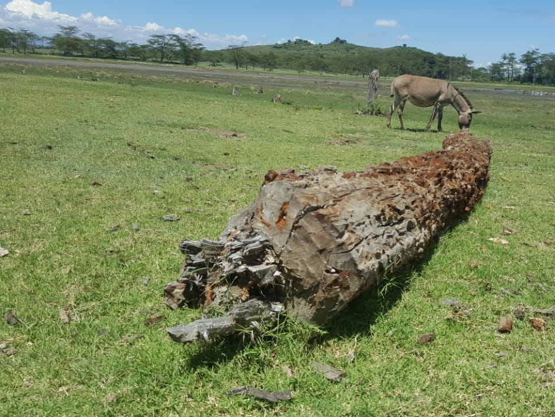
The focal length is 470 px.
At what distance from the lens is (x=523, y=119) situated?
28624 mm

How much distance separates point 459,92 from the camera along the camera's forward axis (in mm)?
19593

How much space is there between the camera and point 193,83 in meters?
39.8

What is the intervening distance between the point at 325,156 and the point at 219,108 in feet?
36.5

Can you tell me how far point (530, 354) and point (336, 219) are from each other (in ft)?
6.55

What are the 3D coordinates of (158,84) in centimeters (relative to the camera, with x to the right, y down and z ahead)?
(-863, -902, 3528)

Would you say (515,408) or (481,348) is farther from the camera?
(481,348)

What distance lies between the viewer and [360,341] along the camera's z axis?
4137 millimetres

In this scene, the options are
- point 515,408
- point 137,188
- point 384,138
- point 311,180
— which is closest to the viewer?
point 515,408

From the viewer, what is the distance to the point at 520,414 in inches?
127

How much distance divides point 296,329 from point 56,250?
3.41m

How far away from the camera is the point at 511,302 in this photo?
190 inches

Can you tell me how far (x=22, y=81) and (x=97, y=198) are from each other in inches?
912

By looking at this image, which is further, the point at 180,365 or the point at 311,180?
the point at 311,180

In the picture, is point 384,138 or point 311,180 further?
point 384,138

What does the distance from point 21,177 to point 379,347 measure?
770 cm

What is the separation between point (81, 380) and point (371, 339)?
2.35 meters

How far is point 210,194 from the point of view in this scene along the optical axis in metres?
8.72

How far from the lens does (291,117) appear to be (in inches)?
847

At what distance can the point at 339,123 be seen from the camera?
20634 millimetres

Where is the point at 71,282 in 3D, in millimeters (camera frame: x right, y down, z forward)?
(-2147, 777, 5109)

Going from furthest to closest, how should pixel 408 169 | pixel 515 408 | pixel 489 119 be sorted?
pixel 489 119
pixel 408 169
pixel 515 408

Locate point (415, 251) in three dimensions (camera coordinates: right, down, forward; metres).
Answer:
(1.55, 0.48, 5.22)
